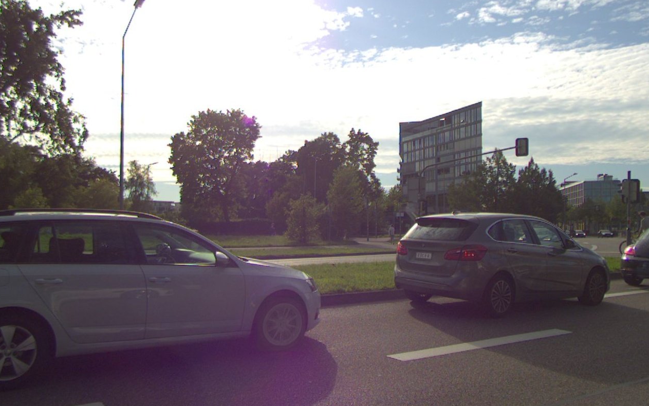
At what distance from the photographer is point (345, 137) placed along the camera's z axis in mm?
76936

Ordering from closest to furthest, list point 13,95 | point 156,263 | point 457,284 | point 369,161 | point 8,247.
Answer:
point 8,247 < point 156,263 < point 457,284 < point 13,95 < point 369,161

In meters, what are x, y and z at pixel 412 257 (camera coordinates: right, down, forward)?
(1.41, 0.86, 8.40)

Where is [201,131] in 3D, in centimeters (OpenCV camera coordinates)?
(-1932, -1077, 7773)

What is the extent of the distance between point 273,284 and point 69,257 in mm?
2125

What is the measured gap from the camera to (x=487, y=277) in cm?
784

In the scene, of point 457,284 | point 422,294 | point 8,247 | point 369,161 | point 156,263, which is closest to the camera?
point 8,247

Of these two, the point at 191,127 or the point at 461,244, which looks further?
the point at 191,127

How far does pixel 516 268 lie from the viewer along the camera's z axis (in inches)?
328

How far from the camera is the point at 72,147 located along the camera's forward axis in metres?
19.7

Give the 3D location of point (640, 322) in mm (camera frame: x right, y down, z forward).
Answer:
(4433, 1631, 7648)

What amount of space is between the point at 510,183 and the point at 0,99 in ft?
246

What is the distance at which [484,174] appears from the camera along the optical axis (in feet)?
272

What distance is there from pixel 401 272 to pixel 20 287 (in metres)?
5.83

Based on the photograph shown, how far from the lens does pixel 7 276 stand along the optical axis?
396 centimetres

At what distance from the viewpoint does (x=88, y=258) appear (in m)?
4.46

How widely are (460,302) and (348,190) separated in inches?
1412

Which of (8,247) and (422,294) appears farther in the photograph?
(422,294)

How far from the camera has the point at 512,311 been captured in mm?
8189

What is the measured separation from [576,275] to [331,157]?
68.3 metres

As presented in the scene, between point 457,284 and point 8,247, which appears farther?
point 457,284

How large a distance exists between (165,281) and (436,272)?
4.59 metres

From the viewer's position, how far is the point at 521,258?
27.0 ft
